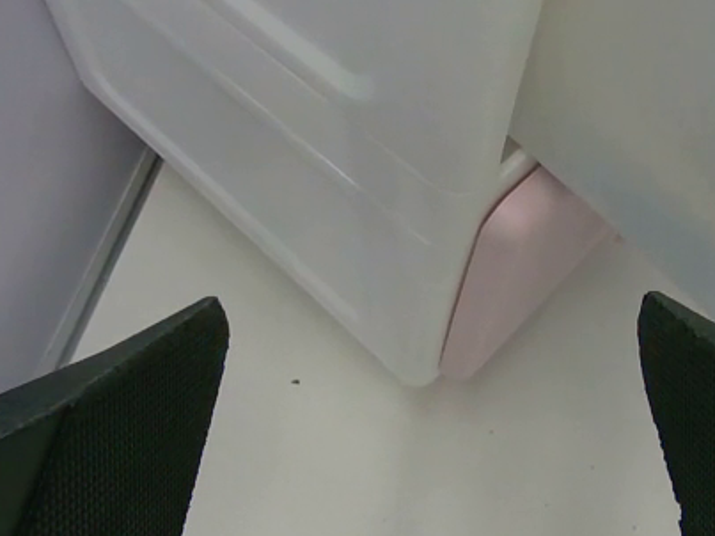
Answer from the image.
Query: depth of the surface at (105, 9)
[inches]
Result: I'd say 16.7 inches.
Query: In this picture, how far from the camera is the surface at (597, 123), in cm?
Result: It's 23.6 centimetres away.
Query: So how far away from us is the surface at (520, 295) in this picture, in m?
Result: 0.374 metres.
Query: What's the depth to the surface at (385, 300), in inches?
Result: About 15.2 inches.
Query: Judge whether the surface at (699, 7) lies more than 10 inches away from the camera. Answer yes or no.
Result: No.
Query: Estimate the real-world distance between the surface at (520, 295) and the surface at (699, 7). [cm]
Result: 22.0 centimetres
